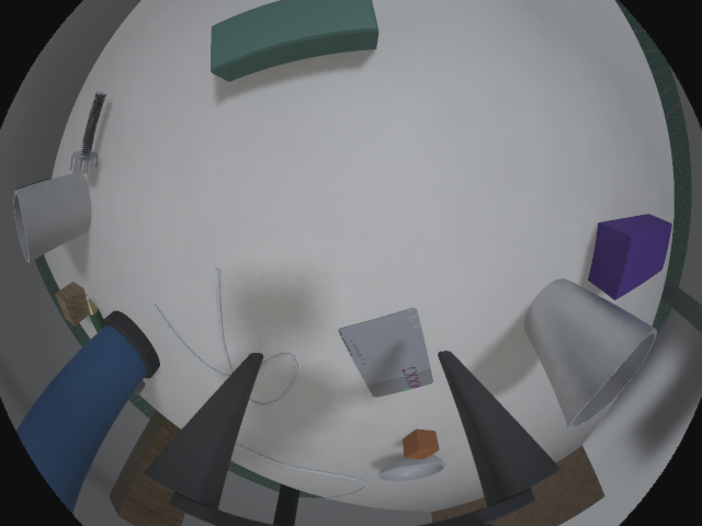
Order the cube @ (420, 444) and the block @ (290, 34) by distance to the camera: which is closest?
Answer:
Looks like the block.
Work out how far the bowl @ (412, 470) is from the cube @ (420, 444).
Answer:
14.7 centimetres
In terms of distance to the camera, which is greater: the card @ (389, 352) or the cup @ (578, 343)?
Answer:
It's the card.
